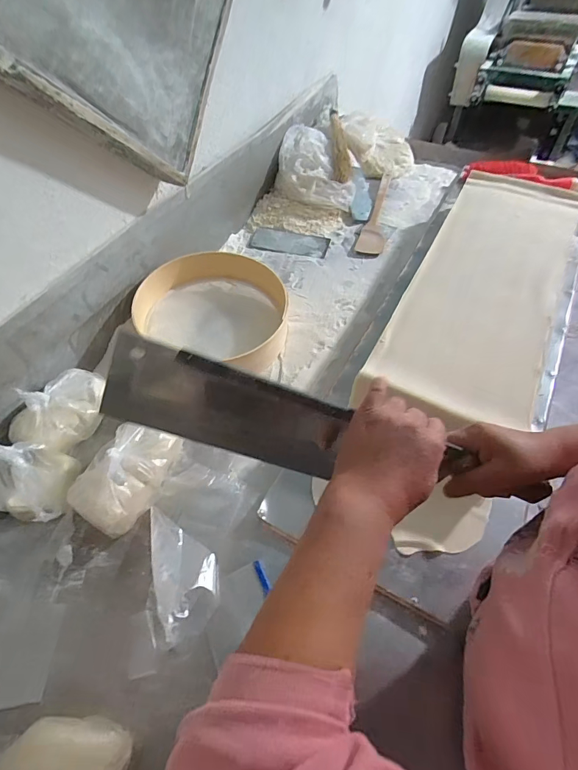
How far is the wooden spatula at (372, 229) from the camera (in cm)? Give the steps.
Endpoints: (389, 173), (361, 255)
Real size ≈ 23.4 cm
Size in the image = √((389 − 361)² + (255 − 173)²) = 87 px
Focal length ≈ 400 px
Depth = focal length × real size / size in the image = 400 × 23.4 / 87 = 107.6 cm
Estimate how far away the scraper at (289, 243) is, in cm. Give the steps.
Endpoints: (250, 236), (328, 248)
Real size ≈ 20.3 cm
Size in the image = √((328 − 250)² + (248 − 236)²) = 79 px
Depth = focal length × real size / size in the image = 400 × 20.3 / 79 = 102.8 cm
